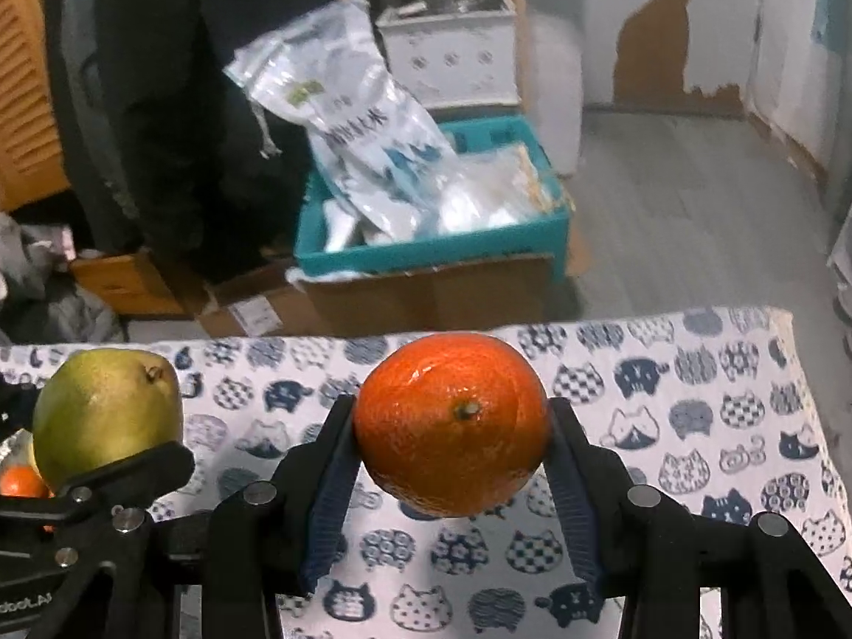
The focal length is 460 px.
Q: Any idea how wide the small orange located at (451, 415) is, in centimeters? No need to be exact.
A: roughly 4 centimeters
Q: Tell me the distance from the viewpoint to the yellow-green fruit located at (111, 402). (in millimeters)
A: roughly 117 millimeters
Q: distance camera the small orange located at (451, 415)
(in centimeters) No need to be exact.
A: roughly 9 centimeters
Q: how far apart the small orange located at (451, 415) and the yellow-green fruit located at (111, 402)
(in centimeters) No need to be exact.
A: roughly 12 centimeters
